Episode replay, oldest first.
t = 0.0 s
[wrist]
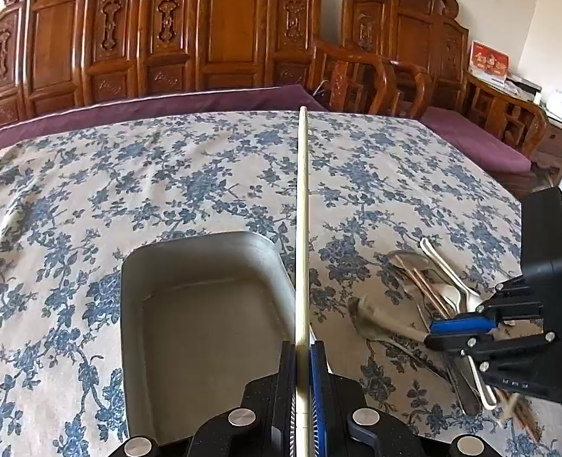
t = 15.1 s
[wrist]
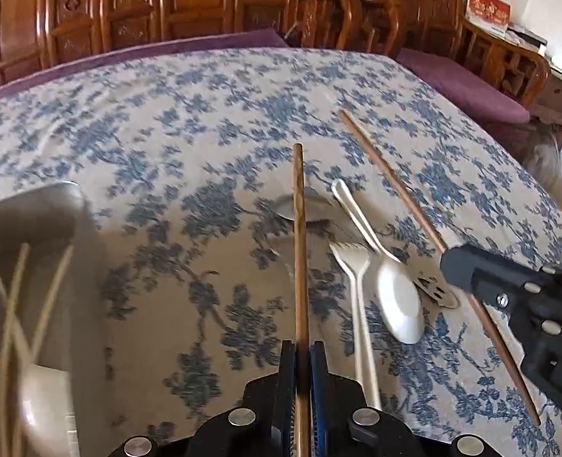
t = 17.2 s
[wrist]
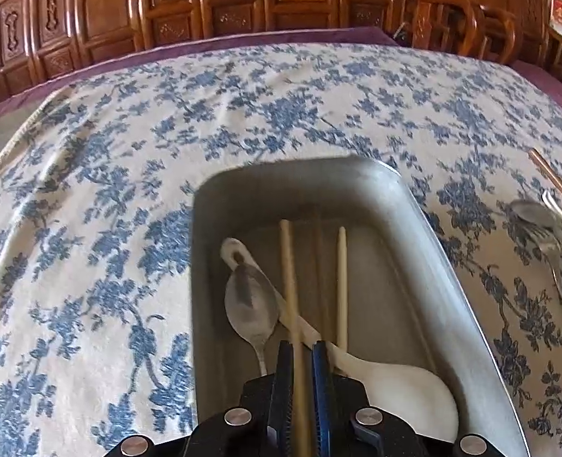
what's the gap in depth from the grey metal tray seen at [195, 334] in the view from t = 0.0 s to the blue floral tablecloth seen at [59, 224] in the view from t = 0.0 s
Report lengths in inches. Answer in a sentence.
The blue floral tablecloth seen at [59, 224] in the view from t = 0.0 s is 3.6 inches farther back.
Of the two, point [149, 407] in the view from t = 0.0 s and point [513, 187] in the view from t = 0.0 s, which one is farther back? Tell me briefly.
I think point [513, 187] in the view from t = 0.0 s.
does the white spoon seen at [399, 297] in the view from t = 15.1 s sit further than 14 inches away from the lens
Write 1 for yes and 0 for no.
0
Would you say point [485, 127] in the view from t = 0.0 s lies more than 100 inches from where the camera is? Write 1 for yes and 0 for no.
0
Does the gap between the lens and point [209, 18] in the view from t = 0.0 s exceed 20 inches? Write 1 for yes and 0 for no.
1
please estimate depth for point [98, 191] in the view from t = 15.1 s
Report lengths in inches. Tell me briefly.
That's 10.8 inches.
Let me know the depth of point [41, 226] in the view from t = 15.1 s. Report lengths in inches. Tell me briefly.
Roughly 8.3 inches from the viewpoint.
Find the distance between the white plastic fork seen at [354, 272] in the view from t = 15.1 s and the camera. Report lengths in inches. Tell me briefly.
It's roughly 8.2 inches from the lens.
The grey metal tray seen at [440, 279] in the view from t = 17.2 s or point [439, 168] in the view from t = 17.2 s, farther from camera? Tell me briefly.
point [439, 168] in the view from t = 17.2 s
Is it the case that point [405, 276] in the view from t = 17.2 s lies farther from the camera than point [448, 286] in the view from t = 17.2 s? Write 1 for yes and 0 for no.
1
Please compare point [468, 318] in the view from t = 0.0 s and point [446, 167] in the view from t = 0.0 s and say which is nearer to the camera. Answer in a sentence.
That would be point [468, 318] in the view from t = 0.0 s.
